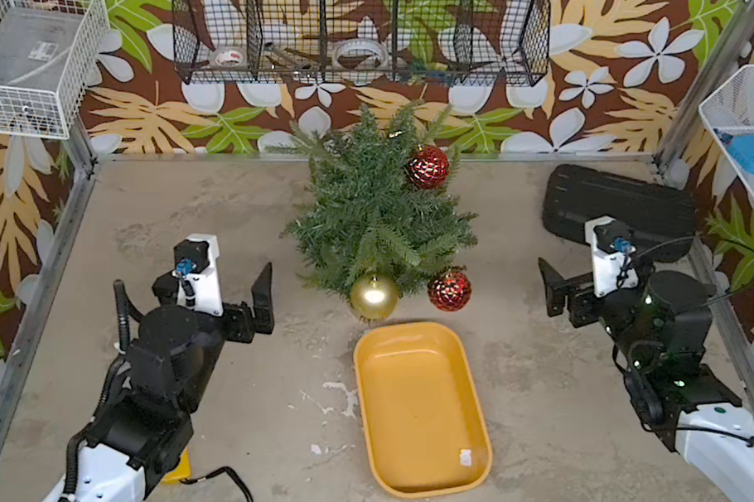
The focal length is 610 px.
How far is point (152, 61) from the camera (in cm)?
109.0
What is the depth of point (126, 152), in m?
1.27
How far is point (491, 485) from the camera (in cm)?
83.6
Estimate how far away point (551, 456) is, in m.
0.86
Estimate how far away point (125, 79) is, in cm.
112.5
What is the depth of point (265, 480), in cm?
84.0
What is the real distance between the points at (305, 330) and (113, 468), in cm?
46.3
